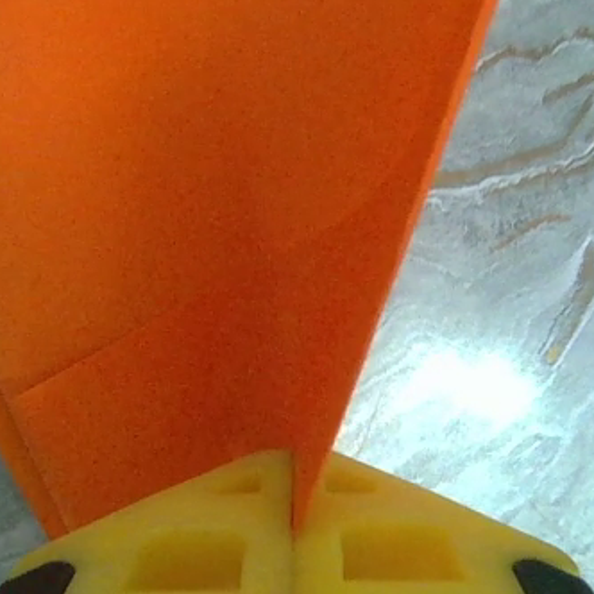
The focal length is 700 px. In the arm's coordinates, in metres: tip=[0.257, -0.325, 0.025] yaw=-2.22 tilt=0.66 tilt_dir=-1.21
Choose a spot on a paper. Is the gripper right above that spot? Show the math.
Paper: at (179, 101)
Where the gripper would land: (266, 475)
Error right in the picture ≈ -0.015 m
Error up in the picture ≈ 0.051 m
Picture right, in the arm's axes = (cos(yaw), sin(yaw)) = (cos(-2.22), sin(-2.22)) = (-0.605, -0.797)
Picture up, in the arm's axes = (-sin(yaw), cos(yaw)) = (0.797, -0.605)
Move = error right × picture right + error up × picture up = -0.015 × (-0.605, -0.797) + 0.051 × (0.797, -0.605) = (0.050, -0.019) m
New position = tip + move = (0.257, -0.325) + (0.050, -0.019) = (0.307, -0.344) m
Distance to move = √(0.050² + (-0.019)²) = 0.053 m
Lined up (within 0.02 m)? 0.053 ≥ 0.02, so no
